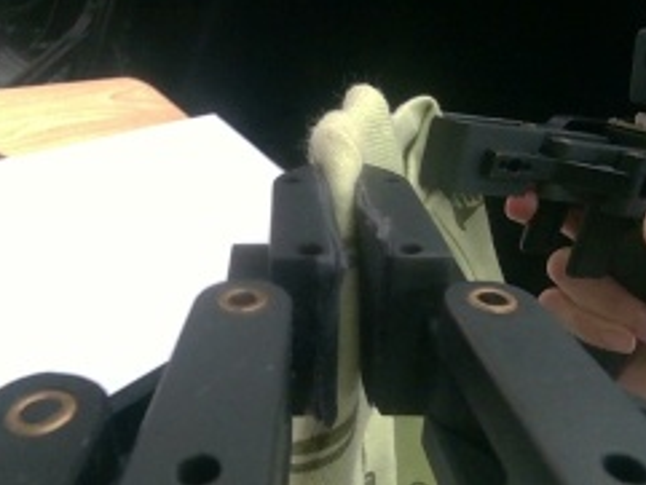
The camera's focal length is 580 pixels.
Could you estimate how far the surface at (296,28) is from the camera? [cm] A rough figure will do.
132 cm
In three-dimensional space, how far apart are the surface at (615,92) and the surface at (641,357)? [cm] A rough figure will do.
96 cm
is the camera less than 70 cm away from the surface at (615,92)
No
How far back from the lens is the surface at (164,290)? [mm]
371 mm
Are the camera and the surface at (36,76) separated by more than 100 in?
No
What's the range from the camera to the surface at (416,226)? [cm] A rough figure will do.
9 cm
